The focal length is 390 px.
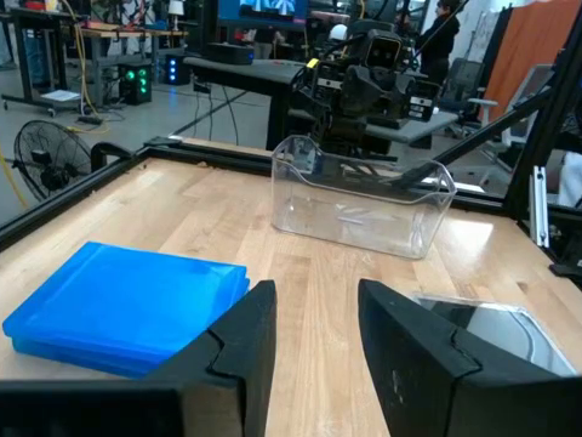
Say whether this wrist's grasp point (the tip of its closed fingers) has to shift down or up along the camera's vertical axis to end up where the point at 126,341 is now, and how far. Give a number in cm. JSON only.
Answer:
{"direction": "down", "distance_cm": 7.8}

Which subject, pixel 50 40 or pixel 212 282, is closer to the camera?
pixel 212 282

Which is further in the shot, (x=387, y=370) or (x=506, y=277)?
(x=506, y=277)

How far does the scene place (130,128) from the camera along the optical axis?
4.011 metres

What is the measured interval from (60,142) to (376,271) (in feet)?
5.956

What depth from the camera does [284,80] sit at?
115.7cm

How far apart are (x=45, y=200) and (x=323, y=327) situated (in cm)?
42.4

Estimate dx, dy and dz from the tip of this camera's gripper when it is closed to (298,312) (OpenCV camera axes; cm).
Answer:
(0.2, 8.2, 31.5)

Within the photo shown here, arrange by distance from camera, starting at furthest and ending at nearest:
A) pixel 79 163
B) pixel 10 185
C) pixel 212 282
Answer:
pixel 10 185, pixel 79 163, pixel 212 282

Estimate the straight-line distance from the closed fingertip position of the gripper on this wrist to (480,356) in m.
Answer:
0.051

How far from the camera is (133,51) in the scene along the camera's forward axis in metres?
4.822

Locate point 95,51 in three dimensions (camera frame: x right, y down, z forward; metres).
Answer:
(-2.182, -1.857, 4.290)

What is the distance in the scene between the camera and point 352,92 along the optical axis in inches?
20.95

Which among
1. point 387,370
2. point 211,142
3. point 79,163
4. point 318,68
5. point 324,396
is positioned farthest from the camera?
point 79,163

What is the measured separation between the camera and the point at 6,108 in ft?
13.340

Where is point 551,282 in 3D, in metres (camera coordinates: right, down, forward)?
(0.369, 0.091, 0.564)

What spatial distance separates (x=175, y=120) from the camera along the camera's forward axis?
4.498 metres

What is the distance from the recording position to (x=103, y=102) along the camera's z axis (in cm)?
463.7

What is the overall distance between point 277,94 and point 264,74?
82 millimetres

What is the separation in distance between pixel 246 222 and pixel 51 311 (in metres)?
0.315

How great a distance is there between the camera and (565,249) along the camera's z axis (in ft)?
2.561

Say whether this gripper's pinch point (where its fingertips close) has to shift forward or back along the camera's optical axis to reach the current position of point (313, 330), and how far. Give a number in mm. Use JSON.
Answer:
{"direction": "forward", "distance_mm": 292}

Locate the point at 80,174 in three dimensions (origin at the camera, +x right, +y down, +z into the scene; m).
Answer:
(-1.064, -0.224, 1.944)

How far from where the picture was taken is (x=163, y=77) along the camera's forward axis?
5.378m

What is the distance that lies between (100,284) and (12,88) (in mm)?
5614

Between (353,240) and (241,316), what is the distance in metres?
0.500

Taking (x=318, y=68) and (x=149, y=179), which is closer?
(x=318, y=68)
